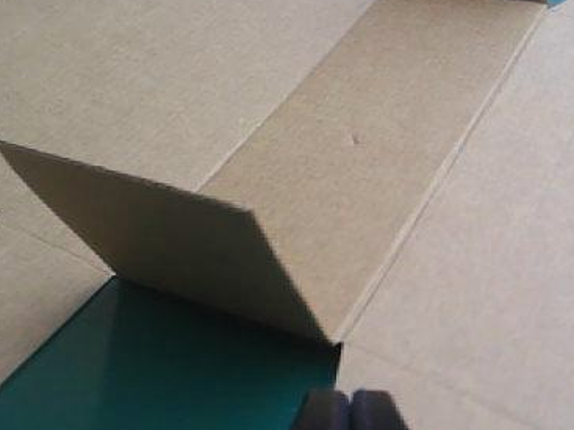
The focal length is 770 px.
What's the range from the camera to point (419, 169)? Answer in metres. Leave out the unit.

0.376

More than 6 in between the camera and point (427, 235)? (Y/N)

Y

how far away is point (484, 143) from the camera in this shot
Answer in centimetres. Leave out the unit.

37.7

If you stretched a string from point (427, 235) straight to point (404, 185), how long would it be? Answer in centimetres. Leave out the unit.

4.9

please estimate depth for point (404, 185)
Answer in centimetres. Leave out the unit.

36.9

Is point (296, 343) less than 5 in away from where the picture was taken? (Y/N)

N

